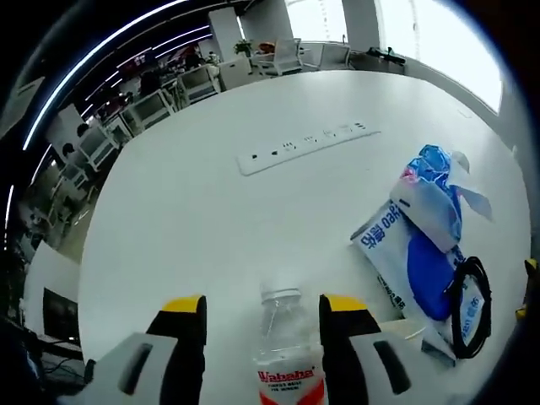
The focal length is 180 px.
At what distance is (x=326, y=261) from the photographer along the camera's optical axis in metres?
0.173

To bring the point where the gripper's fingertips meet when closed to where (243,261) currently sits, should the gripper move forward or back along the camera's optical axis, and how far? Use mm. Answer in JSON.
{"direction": "forward", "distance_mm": 66}

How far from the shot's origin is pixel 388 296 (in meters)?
0.136

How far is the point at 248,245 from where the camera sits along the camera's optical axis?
200 mm

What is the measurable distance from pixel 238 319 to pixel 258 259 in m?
0.069

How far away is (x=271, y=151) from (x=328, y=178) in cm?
11.2

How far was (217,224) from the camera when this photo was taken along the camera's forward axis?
225 millimetres

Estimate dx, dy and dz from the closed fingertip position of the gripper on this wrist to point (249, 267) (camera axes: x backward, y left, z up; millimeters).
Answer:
(-62, 17, -6)

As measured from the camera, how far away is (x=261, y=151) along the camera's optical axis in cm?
29.6

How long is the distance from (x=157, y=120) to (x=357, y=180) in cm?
232.4

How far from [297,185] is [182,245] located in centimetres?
17.5

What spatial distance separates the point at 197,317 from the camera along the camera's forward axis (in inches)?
3.03

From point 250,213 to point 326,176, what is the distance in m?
0.118

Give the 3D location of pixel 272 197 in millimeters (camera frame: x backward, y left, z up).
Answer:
(-233, -8, 21)

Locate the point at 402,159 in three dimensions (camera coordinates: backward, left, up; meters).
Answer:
(-0.231, -0.234, 0.094)

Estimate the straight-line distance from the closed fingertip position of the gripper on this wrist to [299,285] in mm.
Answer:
57

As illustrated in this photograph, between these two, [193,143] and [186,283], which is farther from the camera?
[193,143]

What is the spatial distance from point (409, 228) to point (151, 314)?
0.326 m

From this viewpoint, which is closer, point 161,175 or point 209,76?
point 161,175

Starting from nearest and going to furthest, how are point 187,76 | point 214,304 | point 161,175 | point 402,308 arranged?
point 402,308, point 214,304, point 161,175, point 187,76

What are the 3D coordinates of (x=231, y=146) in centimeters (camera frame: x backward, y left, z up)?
(-32.5, 6.9, 13.2)

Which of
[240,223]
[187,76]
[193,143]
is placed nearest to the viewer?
[240,223]

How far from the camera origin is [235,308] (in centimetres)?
16.2

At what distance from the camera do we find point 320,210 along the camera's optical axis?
209mm

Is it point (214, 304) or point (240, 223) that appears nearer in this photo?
point (214, 304)

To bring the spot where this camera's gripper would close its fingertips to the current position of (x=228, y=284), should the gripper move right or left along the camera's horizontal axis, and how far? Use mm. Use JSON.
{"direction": "left", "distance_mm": 39}

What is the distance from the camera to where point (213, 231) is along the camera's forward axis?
22.1 centimetres
